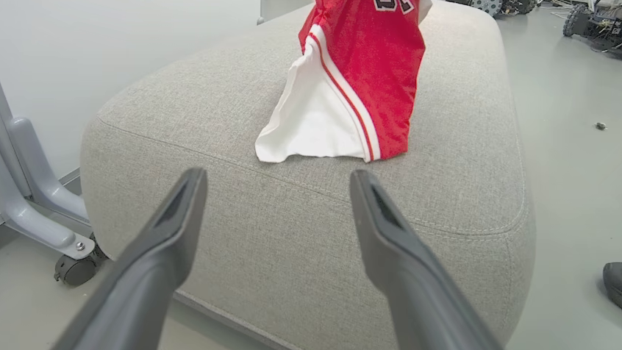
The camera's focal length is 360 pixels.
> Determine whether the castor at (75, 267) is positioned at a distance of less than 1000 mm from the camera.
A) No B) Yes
B
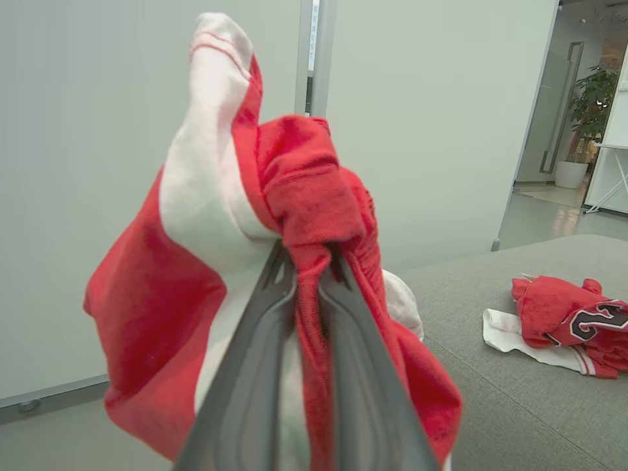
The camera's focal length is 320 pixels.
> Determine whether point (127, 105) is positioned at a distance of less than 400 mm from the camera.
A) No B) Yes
A
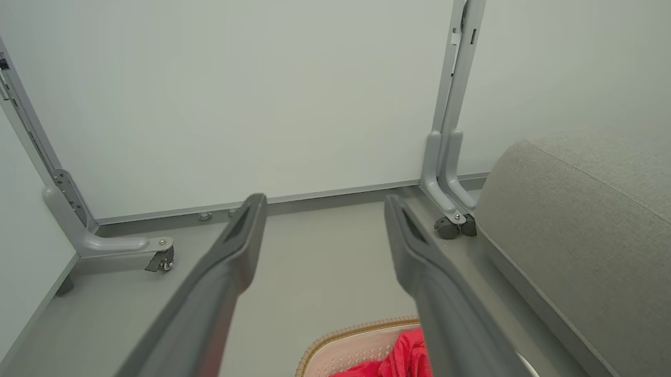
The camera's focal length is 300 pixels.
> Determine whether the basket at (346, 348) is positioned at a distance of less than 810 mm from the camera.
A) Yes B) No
A
